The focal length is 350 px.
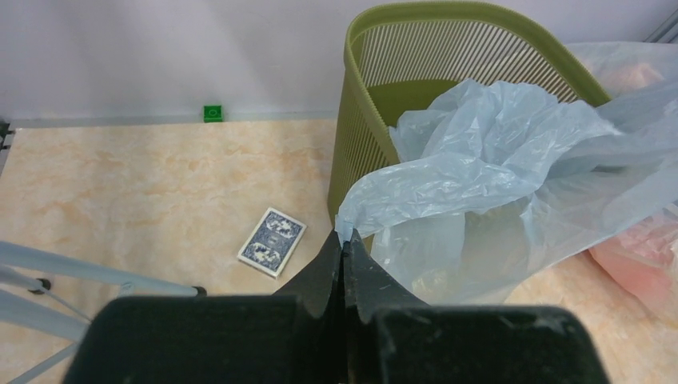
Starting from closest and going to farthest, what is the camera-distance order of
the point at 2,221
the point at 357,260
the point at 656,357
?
the point at 357,260
the point at 2,221
the point at 656,357

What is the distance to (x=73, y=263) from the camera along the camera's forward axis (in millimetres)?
255

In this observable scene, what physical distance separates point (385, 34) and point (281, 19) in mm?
217

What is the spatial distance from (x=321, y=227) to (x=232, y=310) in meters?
0.511

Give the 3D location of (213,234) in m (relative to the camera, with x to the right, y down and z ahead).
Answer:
(-0.193, 0.062, 0.504)

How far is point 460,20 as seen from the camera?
15.47 inches

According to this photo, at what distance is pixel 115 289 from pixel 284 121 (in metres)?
0.372

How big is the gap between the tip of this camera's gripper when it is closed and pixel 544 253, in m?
0.132

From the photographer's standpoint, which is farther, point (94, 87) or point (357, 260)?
point (94, 87)

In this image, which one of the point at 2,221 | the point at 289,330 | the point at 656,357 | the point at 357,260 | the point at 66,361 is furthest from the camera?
the point at 656,357

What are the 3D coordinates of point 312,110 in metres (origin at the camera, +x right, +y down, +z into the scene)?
(-0.063, -0.159, 0.675)

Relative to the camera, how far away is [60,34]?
0.465 metres

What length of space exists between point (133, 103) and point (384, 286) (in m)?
0.645

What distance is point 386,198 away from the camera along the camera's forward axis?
0.156 meters

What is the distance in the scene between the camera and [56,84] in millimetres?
526

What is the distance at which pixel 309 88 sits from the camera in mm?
639

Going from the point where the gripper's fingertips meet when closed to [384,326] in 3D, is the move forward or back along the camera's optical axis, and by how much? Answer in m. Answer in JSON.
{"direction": "back", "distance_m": 0.116}

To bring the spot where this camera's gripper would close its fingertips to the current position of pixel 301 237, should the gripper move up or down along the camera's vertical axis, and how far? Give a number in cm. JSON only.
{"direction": "down", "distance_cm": 4.9}

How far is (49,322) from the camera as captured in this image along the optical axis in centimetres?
30.0

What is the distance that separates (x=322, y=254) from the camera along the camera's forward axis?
0.113 m

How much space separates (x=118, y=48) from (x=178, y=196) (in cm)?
23.1

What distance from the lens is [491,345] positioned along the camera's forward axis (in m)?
0.031

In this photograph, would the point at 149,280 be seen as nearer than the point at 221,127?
Yes

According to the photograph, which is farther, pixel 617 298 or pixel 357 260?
pixel 617 298

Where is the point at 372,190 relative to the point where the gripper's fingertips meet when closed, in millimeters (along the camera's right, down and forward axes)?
(12, -20, 5)

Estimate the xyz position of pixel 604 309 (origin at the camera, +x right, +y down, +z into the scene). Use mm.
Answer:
(420, 190, 553)
